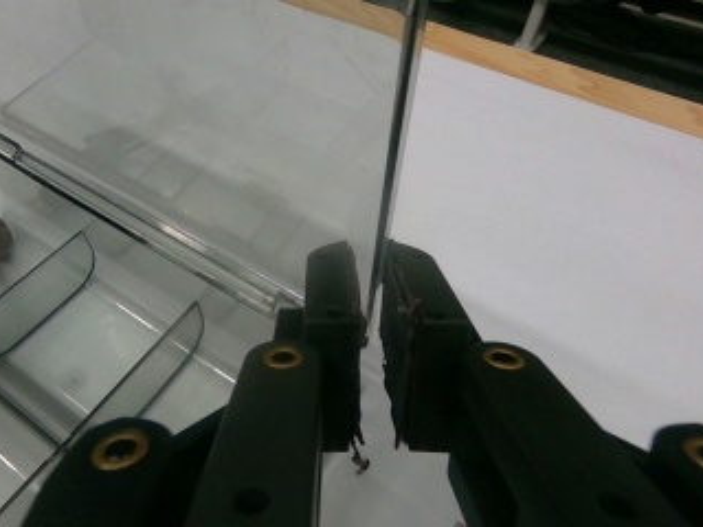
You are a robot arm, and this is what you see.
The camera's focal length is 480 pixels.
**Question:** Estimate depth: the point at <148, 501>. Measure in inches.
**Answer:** Approximately 1.9 in

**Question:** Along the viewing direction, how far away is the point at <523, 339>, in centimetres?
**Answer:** Approximately 19.6 cm

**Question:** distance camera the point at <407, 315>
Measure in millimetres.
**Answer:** Approximately 81 mm

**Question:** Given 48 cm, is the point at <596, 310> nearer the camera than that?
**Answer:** Yes

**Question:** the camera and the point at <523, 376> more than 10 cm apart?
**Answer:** No

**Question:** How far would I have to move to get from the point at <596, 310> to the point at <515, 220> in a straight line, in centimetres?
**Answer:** Approximately 5.5 cm

